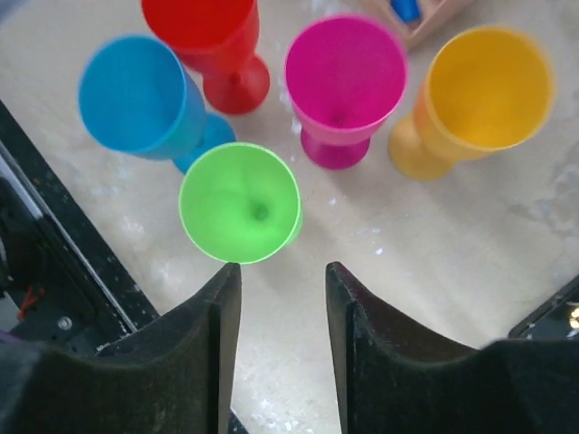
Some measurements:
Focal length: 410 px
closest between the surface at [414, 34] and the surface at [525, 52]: the surface at [525, 52]
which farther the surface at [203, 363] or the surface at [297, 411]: the surface at [297, 411]
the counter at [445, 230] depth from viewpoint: 0.430 m
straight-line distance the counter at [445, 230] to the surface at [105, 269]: 0.375 m
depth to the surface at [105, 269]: 0.457 m
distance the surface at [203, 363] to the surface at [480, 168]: 0.420 m
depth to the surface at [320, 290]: 0.436 m
